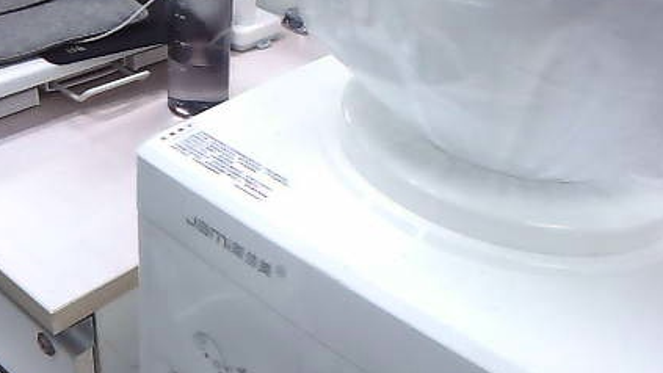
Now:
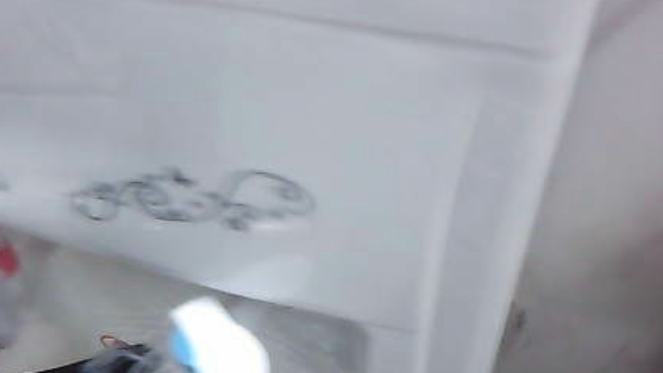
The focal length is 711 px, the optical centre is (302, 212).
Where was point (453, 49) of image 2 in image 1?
out of view
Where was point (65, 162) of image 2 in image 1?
out of view
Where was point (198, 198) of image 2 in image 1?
out of view
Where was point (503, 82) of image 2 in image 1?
out of view
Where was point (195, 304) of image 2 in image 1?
out of view
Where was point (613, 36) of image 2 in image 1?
out of view
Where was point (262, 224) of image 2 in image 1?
out of view
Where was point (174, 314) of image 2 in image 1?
out of view
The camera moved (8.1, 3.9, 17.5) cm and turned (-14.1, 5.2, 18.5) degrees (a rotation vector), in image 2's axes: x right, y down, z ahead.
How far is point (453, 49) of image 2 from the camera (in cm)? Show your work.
In image 1: out of view, so can't triangulate
Depth ~ 13.1 cm
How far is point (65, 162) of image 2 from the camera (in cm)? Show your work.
In image 1: out of view, so can't triangulate
Depth ~ 20.6 cm
